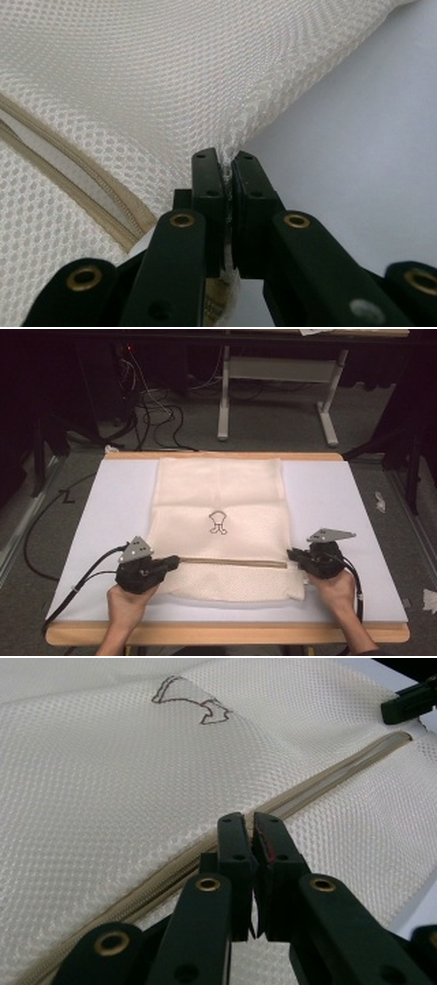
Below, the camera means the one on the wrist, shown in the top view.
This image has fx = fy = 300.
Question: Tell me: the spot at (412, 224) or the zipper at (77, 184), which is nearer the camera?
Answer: the zipper at (77, 184)

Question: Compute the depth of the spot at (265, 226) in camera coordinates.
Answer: about 7.3 centimetres

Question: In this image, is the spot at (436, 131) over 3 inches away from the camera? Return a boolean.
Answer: true

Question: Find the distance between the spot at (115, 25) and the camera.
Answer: about 17.6 centimetres

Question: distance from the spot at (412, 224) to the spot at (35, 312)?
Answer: about 14.4 centimetres

